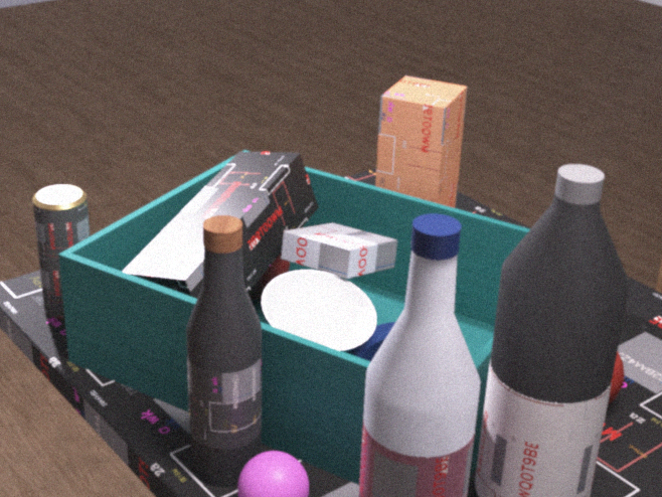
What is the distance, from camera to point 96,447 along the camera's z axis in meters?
2.348

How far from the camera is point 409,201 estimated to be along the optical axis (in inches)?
43.68

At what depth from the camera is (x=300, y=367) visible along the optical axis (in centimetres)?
87.5

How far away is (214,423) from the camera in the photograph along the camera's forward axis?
0.854 m

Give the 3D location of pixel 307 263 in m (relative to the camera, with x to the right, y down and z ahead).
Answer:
(-0.022, 0.014, 1.003)

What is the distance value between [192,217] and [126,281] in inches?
4.24

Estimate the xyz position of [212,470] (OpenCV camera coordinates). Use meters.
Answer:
(-0.098, 0.183, 0.878)

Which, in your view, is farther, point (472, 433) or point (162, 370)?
point (162, 370)

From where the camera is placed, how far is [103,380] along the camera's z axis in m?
1.011

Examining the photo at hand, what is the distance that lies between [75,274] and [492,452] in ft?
1.379

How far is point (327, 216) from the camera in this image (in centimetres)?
117.4

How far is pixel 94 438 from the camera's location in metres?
2.375

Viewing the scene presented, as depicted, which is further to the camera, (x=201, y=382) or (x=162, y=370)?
(x=162, y=370)

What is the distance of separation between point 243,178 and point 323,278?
14.5cm

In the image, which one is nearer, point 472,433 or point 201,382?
point 472,433

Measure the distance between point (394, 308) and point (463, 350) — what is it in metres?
0.451

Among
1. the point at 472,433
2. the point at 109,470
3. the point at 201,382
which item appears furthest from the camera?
the point at 109,470

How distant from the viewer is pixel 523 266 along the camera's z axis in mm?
726

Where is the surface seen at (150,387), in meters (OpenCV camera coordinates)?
(-0.168, 0.130, 0.987)

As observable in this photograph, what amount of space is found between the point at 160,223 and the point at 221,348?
305 mm

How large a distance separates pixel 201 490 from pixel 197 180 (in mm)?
373

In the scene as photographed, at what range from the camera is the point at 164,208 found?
109.1 cm

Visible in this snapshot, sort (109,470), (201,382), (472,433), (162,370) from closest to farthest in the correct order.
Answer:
(472,433) < (201,382) < (162,370) < (109,470)
